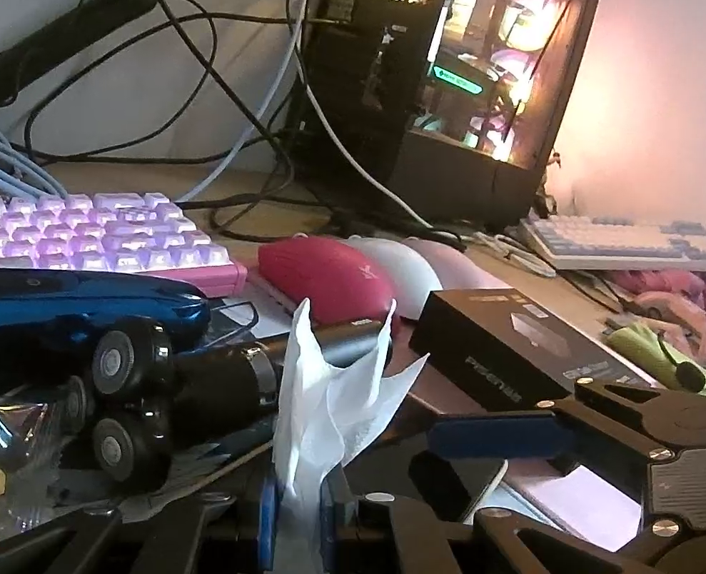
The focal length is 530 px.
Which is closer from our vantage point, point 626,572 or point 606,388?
point 626,572

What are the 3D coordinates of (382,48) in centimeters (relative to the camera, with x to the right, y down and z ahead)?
(4.0, -27.6, 57.3)

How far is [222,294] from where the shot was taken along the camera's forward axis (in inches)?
12.02

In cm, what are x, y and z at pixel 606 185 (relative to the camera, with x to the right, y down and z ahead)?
(48.2, -20.1, 92.2)

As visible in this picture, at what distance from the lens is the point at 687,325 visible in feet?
1.94

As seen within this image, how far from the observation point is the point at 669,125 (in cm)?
83.9

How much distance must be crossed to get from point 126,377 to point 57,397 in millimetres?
43

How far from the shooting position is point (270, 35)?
1.923 feet

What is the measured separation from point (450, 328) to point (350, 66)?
414 mm

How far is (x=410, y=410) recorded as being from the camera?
24.4 centimetres

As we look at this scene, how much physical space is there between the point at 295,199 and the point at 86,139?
0.793ft

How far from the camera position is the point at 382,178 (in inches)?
23.00

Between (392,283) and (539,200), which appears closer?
(392,283)

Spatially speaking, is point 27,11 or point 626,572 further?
point 27,11

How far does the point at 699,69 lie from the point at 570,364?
866mm

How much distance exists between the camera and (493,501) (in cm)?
21.4

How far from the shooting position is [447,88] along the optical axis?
2.051ft

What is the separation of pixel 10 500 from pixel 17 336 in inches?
2.60

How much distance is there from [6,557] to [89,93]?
549 mm

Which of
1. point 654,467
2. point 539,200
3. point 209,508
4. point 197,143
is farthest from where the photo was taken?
point 539,200

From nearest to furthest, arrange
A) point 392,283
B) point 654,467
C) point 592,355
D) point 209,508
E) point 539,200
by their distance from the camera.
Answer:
point 209,508 < point 654,467 < point 592,355 < point 392,283 < point 539,200

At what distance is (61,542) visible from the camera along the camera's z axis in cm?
7.2

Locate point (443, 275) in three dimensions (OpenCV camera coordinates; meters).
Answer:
(0.069, -0.010, 0.403)
